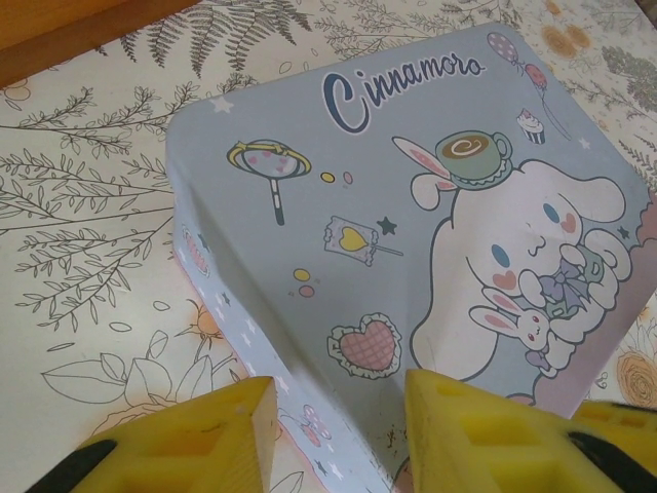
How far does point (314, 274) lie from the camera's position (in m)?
0.103

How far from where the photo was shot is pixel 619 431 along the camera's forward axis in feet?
0.468

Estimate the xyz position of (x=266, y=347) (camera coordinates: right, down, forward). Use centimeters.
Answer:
(-1.9, 2.9, 11.4)

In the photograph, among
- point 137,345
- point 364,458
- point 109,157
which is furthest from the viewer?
point 109,157

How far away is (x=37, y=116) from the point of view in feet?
0.546

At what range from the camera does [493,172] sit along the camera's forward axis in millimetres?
140

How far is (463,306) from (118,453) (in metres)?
0.089

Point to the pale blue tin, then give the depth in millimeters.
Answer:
(411,205), 122 millimeters

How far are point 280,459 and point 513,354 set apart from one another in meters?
0.092

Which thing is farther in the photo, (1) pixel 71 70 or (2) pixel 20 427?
(1) pixel 71 70

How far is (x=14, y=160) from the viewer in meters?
0.156

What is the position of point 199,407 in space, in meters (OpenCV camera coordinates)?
(-0.025, 0.030, 0.075)

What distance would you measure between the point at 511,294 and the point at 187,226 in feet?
0.332

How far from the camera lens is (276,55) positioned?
0.231 metres

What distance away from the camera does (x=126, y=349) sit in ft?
0.472

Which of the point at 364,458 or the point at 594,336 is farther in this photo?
the point at 594,336

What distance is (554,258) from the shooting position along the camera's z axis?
0.436 ft
